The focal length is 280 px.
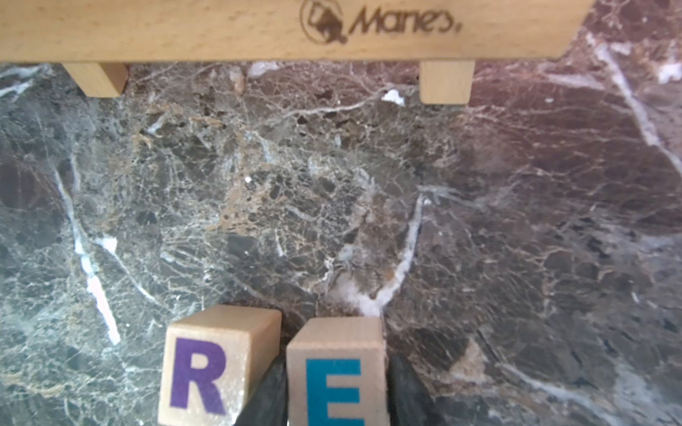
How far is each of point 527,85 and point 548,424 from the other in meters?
0.117

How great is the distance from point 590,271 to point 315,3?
4.82 inches

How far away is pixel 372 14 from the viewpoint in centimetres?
6.3

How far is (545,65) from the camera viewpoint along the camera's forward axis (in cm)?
11.0

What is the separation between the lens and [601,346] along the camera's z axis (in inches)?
3.92

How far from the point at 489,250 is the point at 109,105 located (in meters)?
0.182

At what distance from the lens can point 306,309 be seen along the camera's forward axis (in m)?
0.113

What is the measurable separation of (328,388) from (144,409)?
0.094 meters

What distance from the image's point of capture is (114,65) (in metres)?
0.122

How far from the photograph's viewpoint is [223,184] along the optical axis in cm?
12.2

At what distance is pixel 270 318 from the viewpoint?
0.103 metres

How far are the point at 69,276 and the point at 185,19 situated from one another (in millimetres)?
129

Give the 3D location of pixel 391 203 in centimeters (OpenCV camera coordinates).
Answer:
(2.0, -0.3, 11.2)

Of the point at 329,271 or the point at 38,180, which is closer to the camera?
the point at 329,271

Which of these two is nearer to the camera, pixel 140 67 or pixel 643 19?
pixel 643 19

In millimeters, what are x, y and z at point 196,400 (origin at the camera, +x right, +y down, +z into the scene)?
(-45, 54, 85)

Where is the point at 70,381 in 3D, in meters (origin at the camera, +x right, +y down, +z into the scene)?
(-0.122, 0.071, 0.123)

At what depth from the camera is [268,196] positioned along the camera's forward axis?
0.119 meters

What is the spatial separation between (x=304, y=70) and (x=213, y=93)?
44 mm

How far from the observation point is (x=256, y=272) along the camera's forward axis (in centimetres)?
11.7
